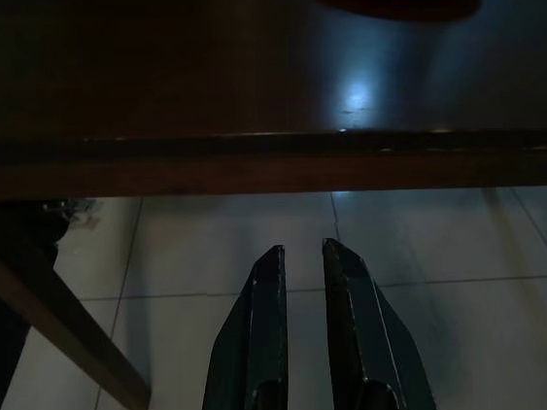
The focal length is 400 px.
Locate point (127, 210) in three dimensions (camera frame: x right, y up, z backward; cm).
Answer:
(-42.7, -1.6, -116.9)

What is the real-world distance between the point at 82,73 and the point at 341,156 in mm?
197

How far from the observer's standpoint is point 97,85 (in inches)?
10.88

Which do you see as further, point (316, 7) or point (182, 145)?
point (316, 7)

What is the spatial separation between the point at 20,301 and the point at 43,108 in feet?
0.913

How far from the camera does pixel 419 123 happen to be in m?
0.247

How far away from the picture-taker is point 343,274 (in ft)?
0.279

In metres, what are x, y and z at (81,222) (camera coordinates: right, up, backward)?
(-0.542, -0.051, -1.121)

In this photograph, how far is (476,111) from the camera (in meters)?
0.257

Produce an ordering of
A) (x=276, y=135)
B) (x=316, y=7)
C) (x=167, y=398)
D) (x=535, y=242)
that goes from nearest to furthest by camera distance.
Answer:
(x=276, y=135)
(x=316, y=7)
(x=167, y=398)
(x=535, y=242)

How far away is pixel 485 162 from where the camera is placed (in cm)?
25.3

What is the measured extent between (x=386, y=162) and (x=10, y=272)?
37.5 centimetres

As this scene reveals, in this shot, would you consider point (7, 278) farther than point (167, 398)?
No

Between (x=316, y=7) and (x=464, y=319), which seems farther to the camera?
(x=464, y=319)

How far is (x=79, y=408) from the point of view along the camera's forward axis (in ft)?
2.663

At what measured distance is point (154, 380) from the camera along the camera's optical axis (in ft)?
2.808

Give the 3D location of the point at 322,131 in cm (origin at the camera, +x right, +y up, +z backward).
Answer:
(3.0, 4.5, -24.3)

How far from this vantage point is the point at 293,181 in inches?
10.37

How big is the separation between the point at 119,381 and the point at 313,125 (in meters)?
0.642

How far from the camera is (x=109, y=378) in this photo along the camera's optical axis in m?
0.672

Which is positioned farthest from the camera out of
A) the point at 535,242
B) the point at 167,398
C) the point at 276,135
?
the point at 535,242

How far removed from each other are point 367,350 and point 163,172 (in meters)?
0.209

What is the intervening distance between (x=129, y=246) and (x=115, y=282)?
0.117 metres
